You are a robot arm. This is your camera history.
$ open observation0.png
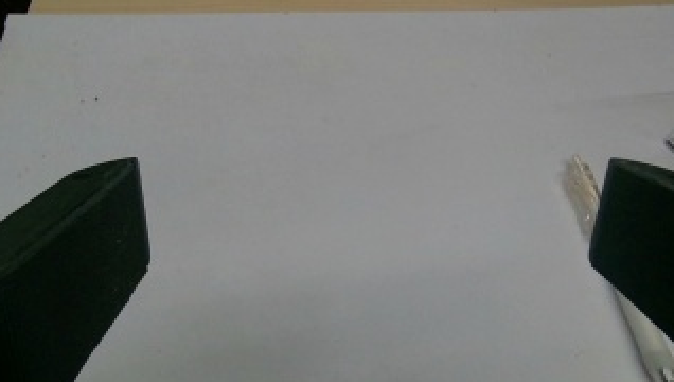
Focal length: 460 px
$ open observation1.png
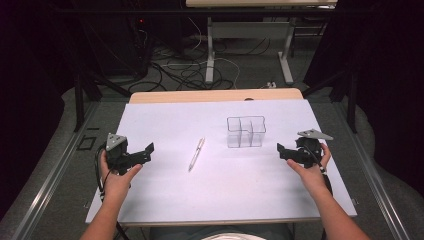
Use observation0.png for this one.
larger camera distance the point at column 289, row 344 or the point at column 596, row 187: The point at column 596, row 187
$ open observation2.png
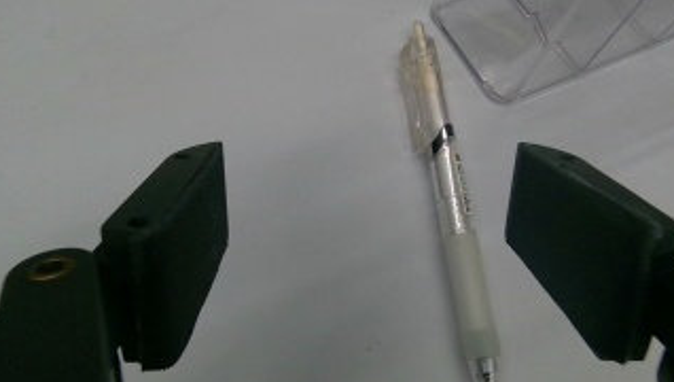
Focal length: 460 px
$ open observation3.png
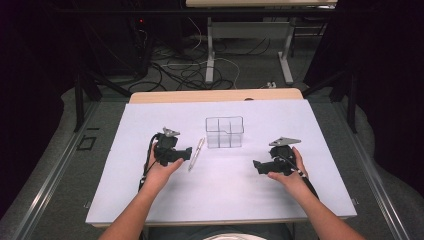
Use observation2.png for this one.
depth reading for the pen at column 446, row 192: 16.7 cm
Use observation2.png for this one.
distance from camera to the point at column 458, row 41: 20.0 cm
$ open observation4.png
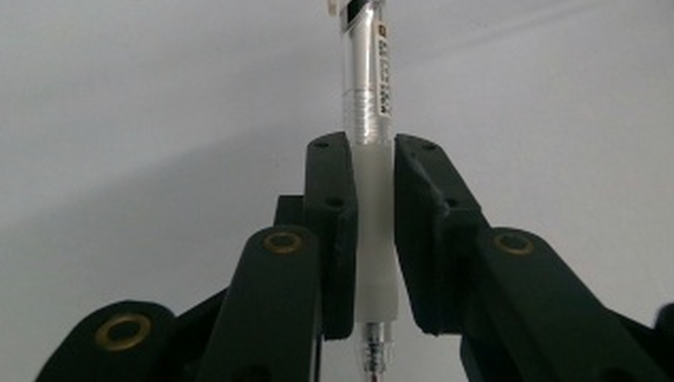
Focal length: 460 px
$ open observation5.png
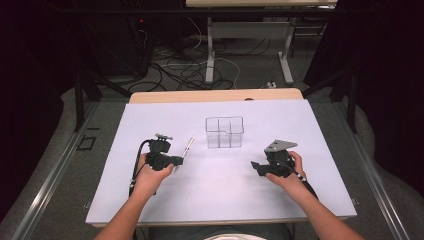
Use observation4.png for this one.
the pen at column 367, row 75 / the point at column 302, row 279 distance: 4.8 cm
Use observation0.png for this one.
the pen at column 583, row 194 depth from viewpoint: 27.0 cm
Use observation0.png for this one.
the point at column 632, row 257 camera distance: 8.6 cm
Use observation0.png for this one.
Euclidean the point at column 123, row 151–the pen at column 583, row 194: 26.6 cm
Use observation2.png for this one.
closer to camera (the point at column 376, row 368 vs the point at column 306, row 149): The point at column 376, row 368
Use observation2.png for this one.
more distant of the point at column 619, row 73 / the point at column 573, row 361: The point at column 619, row 73
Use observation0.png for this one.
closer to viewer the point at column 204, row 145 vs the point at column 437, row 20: The point at column 204, row 145
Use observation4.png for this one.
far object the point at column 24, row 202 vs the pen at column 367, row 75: The point at column 24, row 202
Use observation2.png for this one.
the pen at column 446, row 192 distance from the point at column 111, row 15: 16.4 cm
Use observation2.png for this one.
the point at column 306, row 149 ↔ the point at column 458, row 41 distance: 8.5 cm
